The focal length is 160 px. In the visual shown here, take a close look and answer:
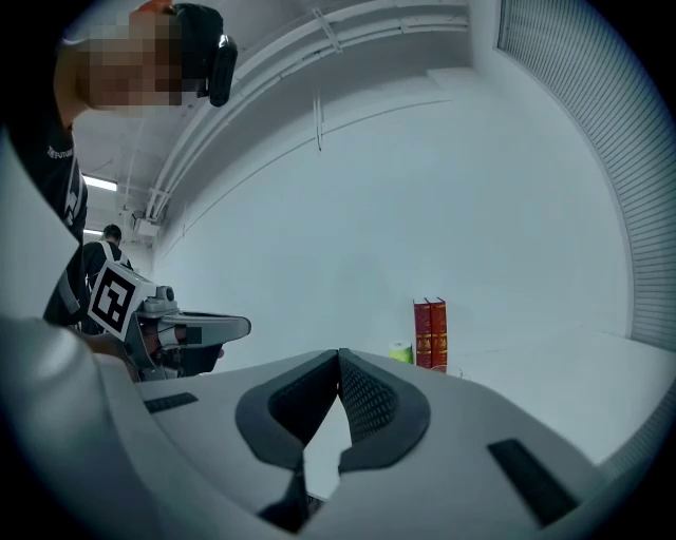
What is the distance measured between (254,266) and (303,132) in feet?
3.480

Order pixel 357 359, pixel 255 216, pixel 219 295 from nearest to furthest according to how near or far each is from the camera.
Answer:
pixel 357 359
pixel 255 216
pixel 219 295

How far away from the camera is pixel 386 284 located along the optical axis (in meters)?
0.689

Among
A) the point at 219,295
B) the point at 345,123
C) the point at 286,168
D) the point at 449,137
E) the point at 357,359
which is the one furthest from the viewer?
the point at 219,295

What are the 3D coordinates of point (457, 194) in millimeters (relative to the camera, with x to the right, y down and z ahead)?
(530, -339, 574)

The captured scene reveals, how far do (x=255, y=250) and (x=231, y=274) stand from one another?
0.347 metres

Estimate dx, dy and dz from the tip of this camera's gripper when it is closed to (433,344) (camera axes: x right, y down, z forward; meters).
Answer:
(0.318, 0.189, 0.346)

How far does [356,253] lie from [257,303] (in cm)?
75.6

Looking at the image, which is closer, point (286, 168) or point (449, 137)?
point (449, 137)

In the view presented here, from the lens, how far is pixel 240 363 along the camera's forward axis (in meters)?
1.094

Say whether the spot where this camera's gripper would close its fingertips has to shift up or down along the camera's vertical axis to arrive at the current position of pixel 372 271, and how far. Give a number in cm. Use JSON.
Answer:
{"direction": "up", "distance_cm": 4.9}

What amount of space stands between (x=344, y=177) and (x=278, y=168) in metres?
0.584

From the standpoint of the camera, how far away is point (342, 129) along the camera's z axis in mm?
826

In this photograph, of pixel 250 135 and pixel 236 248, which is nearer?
pixel 236 248

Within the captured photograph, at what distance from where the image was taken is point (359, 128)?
0.780m

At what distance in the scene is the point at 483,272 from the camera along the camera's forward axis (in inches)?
20.67

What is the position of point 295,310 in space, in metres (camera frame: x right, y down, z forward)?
(-0.248, 0.228, 0.878)

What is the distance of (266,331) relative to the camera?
38.05 inches

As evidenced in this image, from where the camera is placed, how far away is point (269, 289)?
966 millimetres

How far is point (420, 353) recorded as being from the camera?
46.6 centimetres

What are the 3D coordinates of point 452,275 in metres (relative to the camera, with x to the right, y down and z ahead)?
(0.471, 0.021, 0.579)

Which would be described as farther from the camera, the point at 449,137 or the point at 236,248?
the point at 236,248

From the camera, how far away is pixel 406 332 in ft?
2.101

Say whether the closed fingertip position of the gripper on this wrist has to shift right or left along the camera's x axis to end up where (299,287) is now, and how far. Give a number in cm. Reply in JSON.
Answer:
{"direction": "left", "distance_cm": 21.3}

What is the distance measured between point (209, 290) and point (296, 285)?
1.130 m

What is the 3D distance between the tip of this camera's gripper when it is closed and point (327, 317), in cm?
71.4

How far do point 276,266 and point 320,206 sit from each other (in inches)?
17.77
